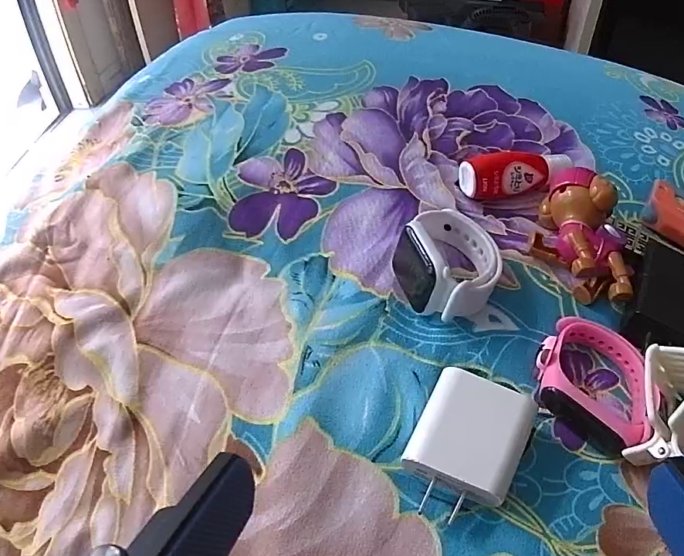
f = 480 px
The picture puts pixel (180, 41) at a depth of 129.8 cm.
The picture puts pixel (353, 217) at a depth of 26.6 cm.
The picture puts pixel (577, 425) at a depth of 17.9 cm.
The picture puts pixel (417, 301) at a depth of 22.2 cm.
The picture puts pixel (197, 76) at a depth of 39.0 cm.
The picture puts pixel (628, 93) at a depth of 33.0 cm.
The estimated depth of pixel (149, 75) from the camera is 41.0 cm.
